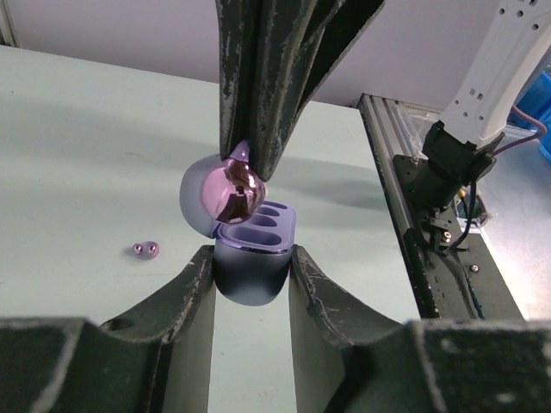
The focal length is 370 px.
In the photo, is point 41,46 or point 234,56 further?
point 41,46

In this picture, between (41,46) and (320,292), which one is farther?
(41,46)

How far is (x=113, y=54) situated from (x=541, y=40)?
0.697m

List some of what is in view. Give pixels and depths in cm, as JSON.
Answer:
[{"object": "purple charging case", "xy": [254, 280], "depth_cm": 10.7}, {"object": "shiny translucent purple earbud", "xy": [239, 191], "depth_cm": 11.2}]

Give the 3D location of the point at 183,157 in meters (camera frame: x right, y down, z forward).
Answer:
(-0.137, -0.074, 0.549)

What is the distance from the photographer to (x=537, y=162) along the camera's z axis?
0.768 meters

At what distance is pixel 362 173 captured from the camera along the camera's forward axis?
24.33 inches

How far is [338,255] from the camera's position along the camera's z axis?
19.12 inches

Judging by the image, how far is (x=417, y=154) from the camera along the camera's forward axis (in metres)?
0.684

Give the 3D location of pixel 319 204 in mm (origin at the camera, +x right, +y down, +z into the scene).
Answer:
(64, -3, 543)

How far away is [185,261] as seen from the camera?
16.82 inches

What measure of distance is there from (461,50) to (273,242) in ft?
2.575

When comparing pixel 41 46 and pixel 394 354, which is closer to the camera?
pixel 394 354

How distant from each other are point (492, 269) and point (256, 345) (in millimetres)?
513

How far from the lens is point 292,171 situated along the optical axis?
22.86 inches

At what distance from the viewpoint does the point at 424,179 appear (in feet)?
1.839

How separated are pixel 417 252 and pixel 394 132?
29.7cm

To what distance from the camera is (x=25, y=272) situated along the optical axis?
0.374 m
